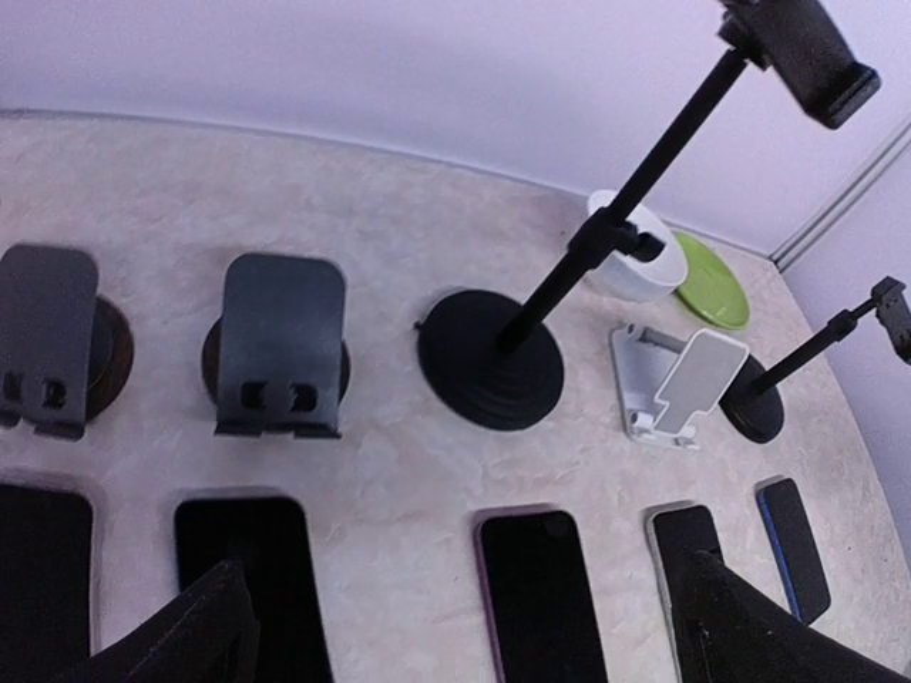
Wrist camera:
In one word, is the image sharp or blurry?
blurry
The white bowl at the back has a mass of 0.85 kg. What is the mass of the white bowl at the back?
0.85 kg
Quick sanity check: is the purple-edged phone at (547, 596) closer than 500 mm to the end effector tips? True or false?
true
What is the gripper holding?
nothing
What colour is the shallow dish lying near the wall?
lime green
